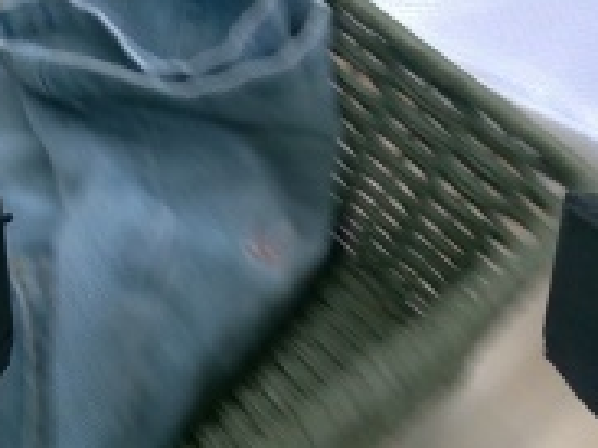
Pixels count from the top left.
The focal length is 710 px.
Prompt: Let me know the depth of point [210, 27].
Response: 9.7 in.

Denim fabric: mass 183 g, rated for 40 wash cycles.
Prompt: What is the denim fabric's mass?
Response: 183 g

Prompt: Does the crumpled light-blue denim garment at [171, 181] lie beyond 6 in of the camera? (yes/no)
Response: Yes.

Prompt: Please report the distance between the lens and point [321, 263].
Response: 11.6 in.

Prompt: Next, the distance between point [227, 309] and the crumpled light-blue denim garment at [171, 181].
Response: 1.8 in.

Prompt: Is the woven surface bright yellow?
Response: No, the woven surface is dark green.

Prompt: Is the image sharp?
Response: No, it's blurry

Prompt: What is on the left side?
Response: A blue denim garment

